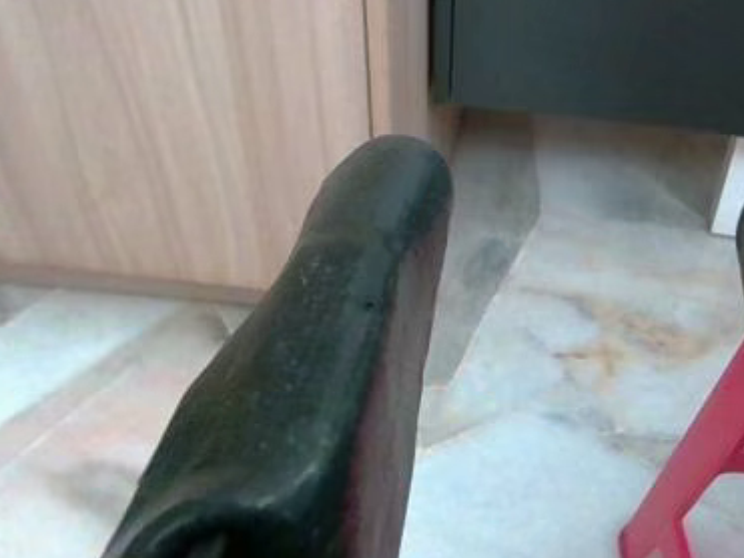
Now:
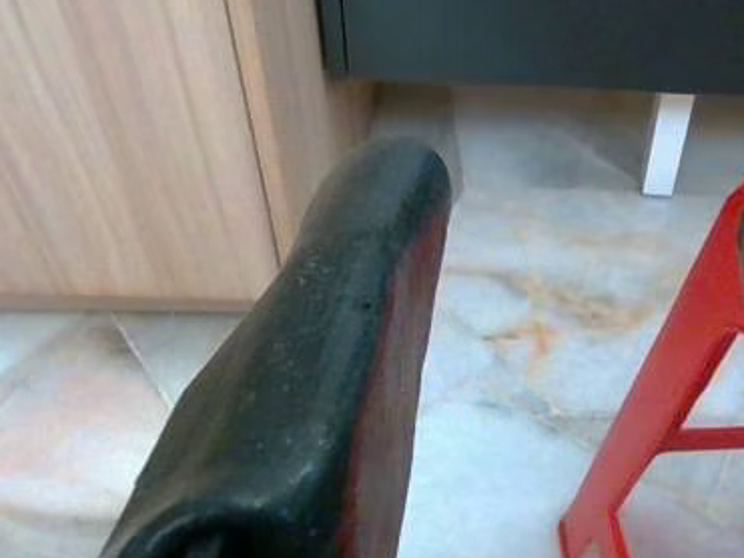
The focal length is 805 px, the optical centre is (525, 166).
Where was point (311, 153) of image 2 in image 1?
hidden
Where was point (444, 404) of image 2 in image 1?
[512, 412]
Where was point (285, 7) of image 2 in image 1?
[409, 35]
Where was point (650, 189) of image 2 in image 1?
[718, 229]
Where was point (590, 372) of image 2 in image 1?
[654, 396]
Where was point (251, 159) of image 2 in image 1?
hidden
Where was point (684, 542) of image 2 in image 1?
out of view
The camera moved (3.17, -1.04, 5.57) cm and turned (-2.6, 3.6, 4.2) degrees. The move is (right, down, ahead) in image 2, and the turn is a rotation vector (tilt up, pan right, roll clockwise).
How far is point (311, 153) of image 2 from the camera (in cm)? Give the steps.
In image 1: hidden, so can't triangulate
Estimated depth ≈ 69.5 cm
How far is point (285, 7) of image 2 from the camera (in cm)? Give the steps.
In image 1: (409, 35)
Lens distortion: small
Corrected for the turn = (409, 35) rotated by (2.6, -3.6, -4.2) degrees = (345, 6)
Shift in x = 345 − 285 = 60 px
Pixels from centre = 345 − 525 = -180 px
Depth = (focal length × move right − pixels from centre × move ahead) / shift = (805 × 3.17 − (-180) × 5.57) / 60 = (2551.85 − (-1002.6)) / 60 = 3554.45 / 60 = 59.2 cm
